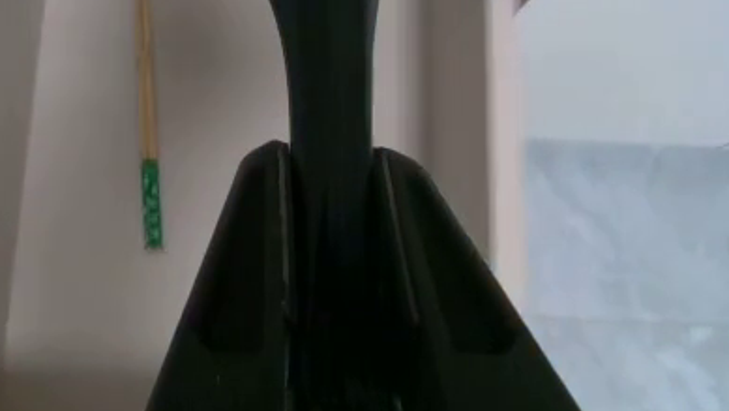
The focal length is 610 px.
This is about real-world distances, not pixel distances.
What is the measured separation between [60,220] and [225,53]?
195mm

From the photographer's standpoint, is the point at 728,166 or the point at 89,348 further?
the point at 728,166

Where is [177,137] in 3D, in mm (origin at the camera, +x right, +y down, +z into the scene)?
(-158, -57, 496)

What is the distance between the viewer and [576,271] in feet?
2.939

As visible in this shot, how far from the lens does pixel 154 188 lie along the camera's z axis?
1.594 ft

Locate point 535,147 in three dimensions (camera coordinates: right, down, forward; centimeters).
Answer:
(23.8, -8.4, 90.7)

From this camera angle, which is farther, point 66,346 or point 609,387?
point 609,387

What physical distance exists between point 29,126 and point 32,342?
17.3cm

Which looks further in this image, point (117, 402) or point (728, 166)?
point (728, 166)

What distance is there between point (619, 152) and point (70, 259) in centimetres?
76.2

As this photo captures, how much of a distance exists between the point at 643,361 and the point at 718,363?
10.8 centimetres

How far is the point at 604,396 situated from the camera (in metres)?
0.888

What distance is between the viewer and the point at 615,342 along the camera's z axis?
0.900m

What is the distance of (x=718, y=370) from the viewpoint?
92.3 cm

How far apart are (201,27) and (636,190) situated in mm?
681

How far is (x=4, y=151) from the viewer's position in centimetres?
42.8

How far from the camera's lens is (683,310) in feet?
3.017

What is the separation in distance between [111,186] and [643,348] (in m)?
0.755

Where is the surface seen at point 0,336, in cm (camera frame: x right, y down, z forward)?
(-28.0, 10.2, 44.1)

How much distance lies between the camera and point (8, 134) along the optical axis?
0.433 metres

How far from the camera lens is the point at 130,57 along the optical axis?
49.3 centimetres
